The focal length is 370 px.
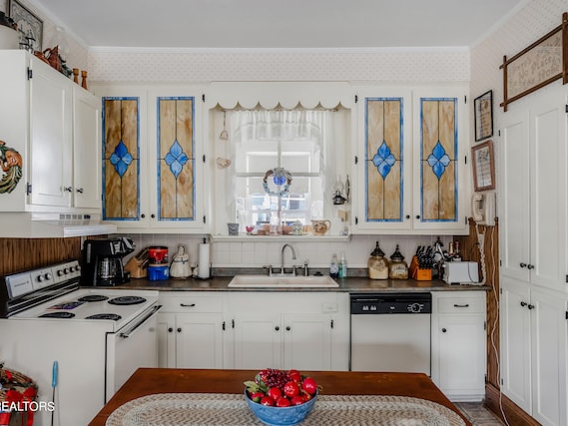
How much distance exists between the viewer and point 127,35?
294cm

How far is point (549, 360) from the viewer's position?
2.23 meters

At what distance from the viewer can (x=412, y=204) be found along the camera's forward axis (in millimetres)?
3125

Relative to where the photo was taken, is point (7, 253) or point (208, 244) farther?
point (208, 244)

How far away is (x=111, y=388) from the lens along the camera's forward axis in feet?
6.71

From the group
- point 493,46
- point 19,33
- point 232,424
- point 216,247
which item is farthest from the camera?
point 216,247

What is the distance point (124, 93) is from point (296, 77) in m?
1.45

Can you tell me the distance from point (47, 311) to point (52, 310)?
27mm

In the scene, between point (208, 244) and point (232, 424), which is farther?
point (208, 244)

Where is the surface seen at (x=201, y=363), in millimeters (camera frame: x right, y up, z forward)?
(-629, -1146, 2845)

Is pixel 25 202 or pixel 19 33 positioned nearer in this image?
pixel 25 202

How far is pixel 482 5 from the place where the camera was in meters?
2.54

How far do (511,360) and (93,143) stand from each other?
132 inches

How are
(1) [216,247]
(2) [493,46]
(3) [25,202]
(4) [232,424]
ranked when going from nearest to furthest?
(4) [232,424]
(3) [25,202]
(2) [493,46]
(1) [216,247]

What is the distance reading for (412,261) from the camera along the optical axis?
10.6 ft

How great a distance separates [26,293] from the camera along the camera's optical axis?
7.24 feet

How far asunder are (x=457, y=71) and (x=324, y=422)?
3.03 metres

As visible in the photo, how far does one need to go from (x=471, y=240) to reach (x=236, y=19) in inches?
100

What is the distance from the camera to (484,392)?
113 inches

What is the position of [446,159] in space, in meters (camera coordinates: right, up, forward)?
(1.36, 0.45, 3.12)

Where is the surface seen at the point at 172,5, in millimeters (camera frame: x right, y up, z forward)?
(-753, 1398, 2521)

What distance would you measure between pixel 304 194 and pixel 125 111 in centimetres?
170

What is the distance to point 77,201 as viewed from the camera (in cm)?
253
